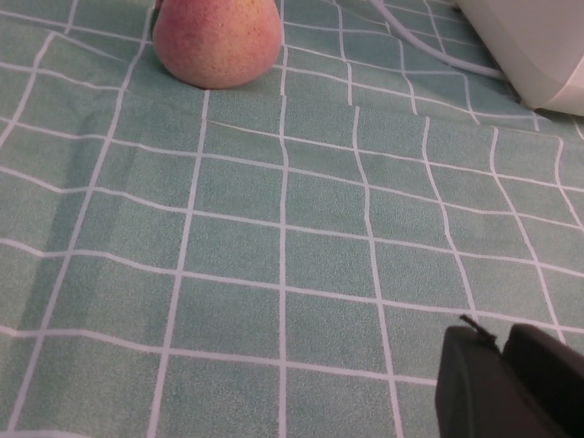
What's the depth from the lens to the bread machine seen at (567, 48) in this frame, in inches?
14.9

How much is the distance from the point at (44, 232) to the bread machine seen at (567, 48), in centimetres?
34.8

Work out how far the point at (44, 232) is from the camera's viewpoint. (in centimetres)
24.2

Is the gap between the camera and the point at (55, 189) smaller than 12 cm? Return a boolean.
False

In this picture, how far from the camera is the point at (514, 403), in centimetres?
8.8

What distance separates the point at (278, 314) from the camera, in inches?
9.6

